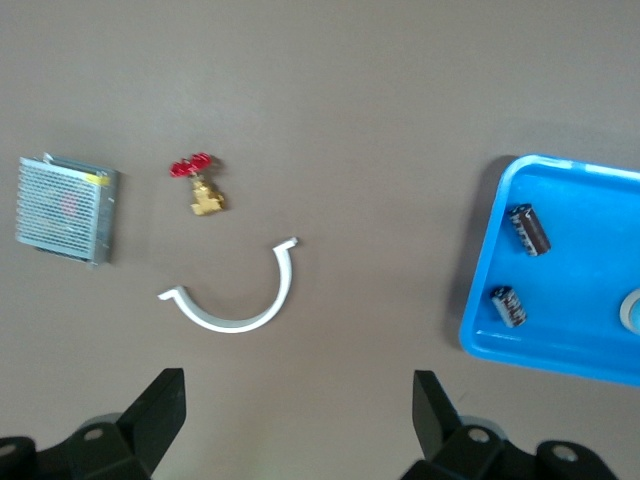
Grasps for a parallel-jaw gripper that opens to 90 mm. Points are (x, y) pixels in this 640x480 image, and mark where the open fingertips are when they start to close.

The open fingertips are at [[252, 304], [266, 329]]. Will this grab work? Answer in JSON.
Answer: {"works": true}

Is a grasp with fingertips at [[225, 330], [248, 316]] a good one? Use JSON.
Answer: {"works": false, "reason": "finger_hits_object"}

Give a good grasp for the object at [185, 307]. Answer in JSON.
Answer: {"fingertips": [[251, 309], [260, 329]]}

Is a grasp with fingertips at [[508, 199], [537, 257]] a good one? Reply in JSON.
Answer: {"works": true}

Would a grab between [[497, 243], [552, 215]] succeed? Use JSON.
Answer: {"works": true}

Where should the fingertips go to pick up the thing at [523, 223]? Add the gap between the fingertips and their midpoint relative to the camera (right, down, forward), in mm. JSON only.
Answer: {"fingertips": [[505, 237], [542, 219]], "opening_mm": 49, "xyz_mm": [253, -20, 486]}

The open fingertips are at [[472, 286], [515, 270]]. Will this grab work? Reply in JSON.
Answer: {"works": false, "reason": "misses"}

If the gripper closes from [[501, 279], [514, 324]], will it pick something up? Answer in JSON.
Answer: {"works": true}

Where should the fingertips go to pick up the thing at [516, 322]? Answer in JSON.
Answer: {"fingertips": [[487, 312], [522, 293]]}

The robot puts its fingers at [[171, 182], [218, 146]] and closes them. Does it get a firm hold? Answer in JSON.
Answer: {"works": true}

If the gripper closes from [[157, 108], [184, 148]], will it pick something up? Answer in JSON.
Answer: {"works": false, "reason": "misses"}

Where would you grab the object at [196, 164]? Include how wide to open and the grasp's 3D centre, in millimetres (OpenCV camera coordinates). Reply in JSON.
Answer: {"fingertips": [[188, 149], [201, 180]], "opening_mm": 42, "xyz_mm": [-160, -99, 484]}

